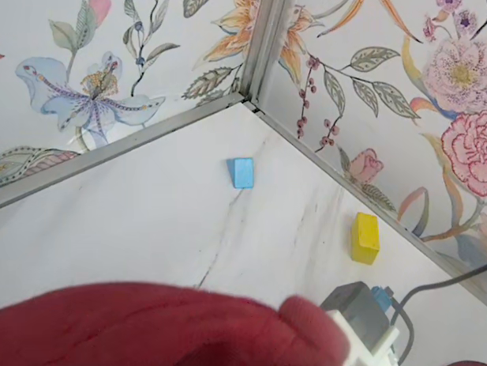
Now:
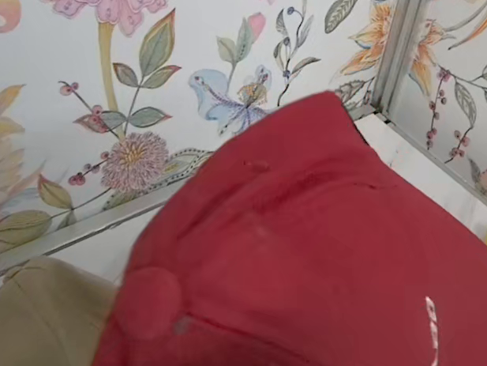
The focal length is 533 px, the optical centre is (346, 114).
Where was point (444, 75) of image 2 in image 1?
[314, 63]
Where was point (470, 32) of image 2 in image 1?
[338, 21]
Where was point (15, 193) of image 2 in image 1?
out of view
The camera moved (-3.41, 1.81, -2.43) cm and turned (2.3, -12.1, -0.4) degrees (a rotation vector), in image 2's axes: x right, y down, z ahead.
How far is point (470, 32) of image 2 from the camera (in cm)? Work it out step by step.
Same point in image 1: (338, 21)
Lens distortion: small, but non-square pixels can throw off triangulation
Estimated depth: about 86.1 cm
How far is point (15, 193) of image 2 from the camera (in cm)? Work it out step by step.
Same point in image 1: out of view, so can't triangulate
Estimated depth: about 58.1 cm
